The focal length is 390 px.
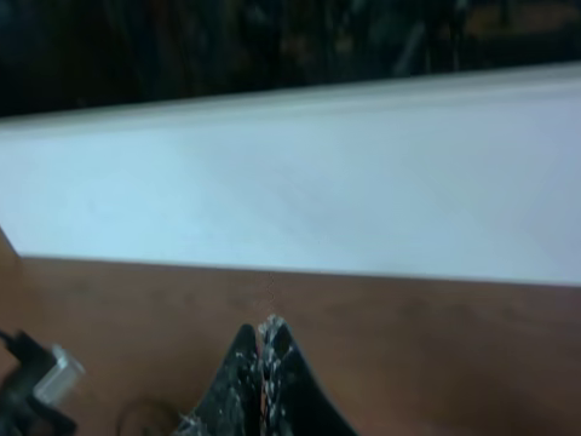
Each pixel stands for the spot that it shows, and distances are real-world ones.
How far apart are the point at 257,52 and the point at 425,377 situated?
1.964 feet

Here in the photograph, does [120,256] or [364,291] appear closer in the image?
[364,291]

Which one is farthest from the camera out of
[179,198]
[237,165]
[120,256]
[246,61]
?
[120,256]

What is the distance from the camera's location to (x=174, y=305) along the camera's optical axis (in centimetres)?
81.5

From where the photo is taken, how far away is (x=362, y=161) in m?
0.698

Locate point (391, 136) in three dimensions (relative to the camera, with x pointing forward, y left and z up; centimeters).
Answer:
(66.4, -16.4, 13.4)

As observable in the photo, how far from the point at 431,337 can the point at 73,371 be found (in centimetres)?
56.3

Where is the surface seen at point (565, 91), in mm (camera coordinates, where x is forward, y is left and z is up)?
(584, -382, 177)

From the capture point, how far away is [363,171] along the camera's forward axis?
2.324ft

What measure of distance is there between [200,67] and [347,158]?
31.4 cm

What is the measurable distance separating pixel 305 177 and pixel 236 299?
29.1cm

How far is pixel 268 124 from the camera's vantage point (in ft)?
2.269

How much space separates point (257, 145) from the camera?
0.720 meters

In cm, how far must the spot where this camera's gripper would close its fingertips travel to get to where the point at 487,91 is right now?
62.9

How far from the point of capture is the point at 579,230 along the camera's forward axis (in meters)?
0.694

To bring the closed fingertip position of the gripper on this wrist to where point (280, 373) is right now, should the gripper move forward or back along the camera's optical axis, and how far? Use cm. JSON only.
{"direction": "back", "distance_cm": 2.6}

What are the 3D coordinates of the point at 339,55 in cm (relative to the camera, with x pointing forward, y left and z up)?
(66.3, -8.0, 27.1)

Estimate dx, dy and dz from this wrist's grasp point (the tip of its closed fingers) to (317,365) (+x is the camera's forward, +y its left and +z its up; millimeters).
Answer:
(573, -54, -213)

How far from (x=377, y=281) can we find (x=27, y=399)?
0.636m

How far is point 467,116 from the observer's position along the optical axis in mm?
625

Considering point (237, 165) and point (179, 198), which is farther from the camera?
point (179, 198)

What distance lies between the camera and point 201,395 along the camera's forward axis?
0.639 m

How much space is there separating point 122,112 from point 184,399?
21.61 inches

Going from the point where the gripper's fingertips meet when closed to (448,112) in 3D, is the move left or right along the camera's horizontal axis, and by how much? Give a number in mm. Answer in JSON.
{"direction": "right", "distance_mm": 250}

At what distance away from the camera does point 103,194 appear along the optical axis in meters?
0.863

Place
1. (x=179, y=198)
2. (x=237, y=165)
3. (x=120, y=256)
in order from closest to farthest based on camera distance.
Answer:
(x=237, y=165) < (x=179, y=198) < (x=120, y=256)
